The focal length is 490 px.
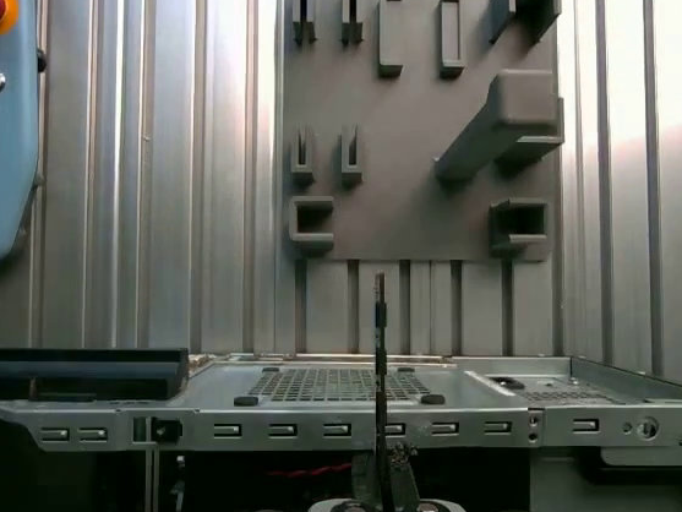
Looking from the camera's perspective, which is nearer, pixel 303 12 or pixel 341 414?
pixel 341 414

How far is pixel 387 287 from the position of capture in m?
0.370

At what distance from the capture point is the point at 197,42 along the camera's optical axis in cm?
38.1

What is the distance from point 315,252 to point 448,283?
10.4 cm

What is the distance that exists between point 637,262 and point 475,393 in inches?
9.12

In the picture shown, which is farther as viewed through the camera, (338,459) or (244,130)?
(244,130)

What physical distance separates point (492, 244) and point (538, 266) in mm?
43

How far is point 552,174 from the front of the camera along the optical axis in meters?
0.373

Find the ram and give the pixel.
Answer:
[378,344]

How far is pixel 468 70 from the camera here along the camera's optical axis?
1.235 feet

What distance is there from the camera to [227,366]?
308 millimetres

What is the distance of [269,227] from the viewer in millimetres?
370

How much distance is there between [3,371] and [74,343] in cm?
14.9

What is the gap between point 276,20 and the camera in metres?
0.383

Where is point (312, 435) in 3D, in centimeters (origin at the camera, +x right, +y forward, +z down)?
(-1.1, 19.3, 7.2)

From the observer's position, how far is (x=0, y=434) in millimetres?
196

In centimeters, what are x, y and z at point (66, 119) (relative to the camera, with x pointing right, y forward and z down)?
(-20.9, 37.5, -10.4)
